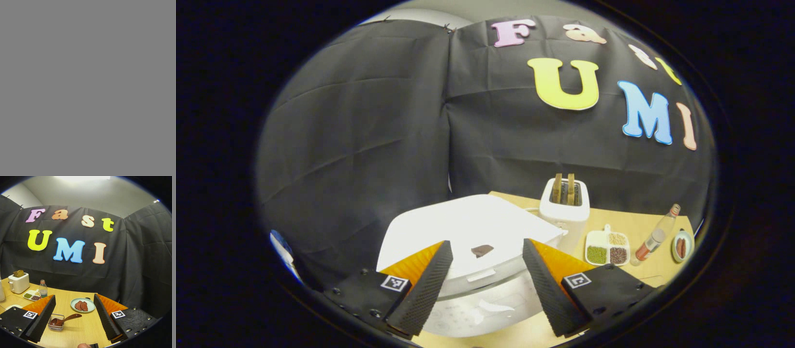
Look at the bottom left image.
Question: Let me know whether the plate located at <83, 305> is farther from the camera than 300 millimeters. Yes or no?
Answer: Yes

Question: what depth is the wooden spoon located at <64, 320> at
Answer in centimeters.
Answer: 21.7 centimeters

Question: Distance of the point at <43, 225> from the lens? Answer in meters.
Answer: 0.797 meters

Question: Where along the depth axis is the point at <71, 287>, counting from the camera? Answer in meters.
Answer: 0.863 meters

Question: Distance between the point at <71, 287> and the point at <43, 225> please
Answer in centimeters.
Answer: 99.5 centimeters

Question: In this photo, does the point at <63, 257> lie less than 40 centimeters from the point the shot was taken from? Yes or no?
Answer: No

